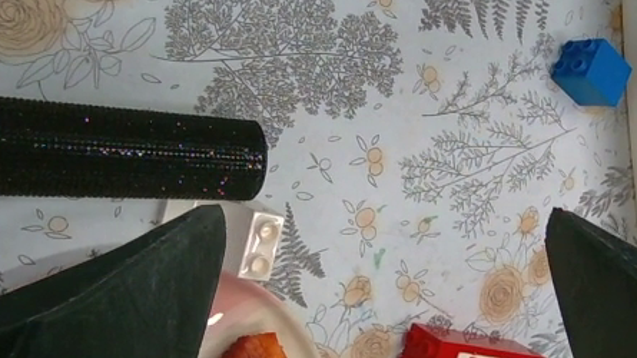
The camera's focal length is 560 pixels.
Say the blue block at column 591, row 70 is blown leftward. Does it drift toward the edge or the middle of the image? the middle
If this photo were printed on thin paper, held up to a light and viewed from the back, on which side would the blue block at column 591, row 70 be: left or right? left
